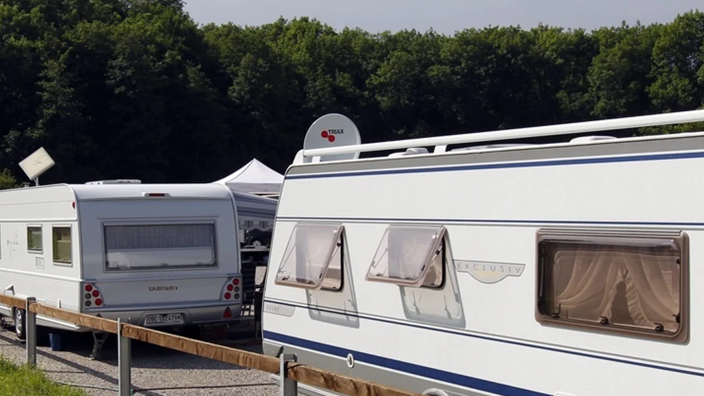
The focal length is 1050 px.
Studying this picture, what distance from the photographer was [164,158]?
67571mm

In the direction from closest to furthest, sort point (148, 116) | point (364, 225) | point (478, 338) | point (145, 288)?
point (478, 338) < point (364, 225) < point (145, 288) < point (148, 116)

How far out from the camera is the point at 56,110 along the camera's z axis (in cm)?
6267

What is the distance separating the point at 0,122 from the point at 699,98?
50.3 m

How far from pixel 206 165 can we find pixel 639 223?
215 ft

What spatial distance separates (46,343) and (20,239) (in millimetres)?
1720

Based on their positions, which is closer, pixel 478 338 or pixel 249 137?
pixel 478 338

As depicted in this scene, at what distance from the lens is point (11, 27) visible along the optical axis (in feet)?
223

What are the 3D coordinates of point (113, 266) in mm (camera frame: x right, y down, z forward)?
(-3253, 931, 14100)

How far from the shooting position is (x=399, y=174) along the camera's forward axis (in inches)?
329

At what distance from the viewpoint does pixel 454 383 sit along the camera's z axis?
757cm

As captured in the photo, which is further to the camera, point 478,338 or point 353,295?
point 353,295

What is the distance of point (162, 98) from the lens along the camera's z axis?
67668mm

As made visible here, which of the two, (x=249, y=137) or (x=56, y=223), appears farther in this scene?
(x=249, y=137)

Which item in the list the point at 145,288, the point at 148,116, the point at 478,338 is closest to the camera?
the point at 478,338

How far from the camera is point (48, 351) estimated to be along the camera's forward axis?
49.4ft

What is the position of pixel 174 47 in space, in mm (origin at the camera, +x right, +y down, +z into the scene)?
(-12093, -10210, 71049)

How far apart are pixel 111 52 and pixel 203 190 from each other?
5572cm

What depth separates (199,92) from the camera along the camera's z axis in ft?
228

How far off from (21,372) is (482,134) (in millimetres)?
5988

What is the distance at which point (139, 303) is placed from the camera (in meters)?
14.2

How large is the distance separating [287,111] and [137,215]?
211 ft

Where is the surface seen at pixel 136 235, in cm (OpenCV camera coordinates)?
(-299, 52, 1434)
